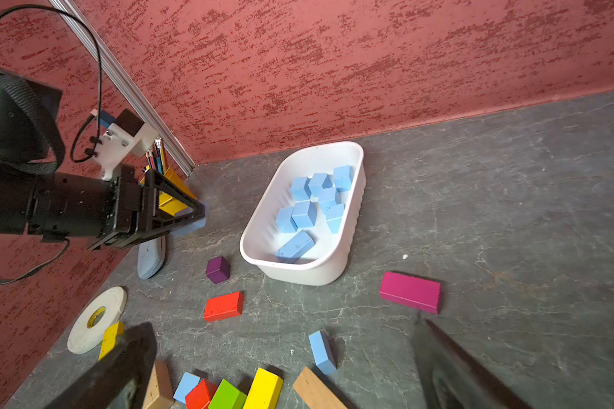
First claim: the paler blue cube at pixel (305, 210) is not nearer the camera than the blue block at pixel (318, 340). Second claim: the blue block at pixel (318, 340) is not nearer the camera than the paler blue cube at pixel (305, 210). Which is accurate, the second claim or the first claim?
the first claim
A gripper starting at the camera moves straight at a fixed speed. Which of the blue block at pixel (318, 340) or the paler blue cube at pixel (305, 210) takes less time to reach?
the blue block
